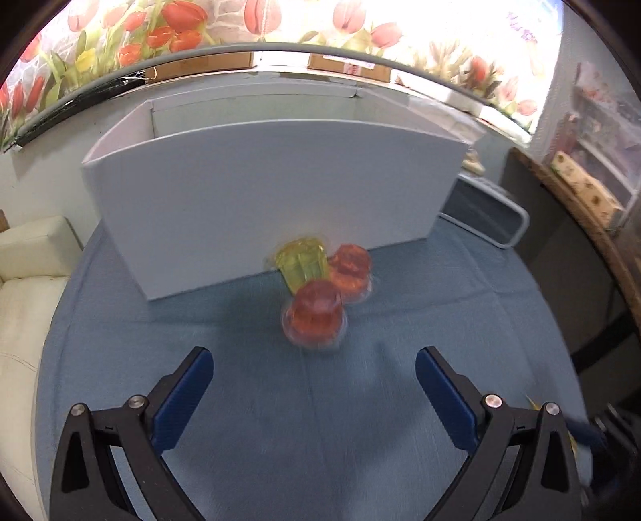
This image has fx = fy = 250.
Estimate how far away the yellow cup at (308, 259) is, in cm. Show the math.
Real size ≈ 3.5 cm
Edge pixels: (281, 273), (325, 252)
Size in the image = sqrt((325 - 281)^2 + (273 - 252)^2) = 49 px
Distance = focal length * real size / size in the image = 250 * 3.5 / 49 = 17.9 cm
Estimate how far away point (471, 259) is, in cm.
24.5
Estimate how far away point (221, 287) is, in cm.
17.9
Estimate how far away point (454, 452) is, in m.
0.12
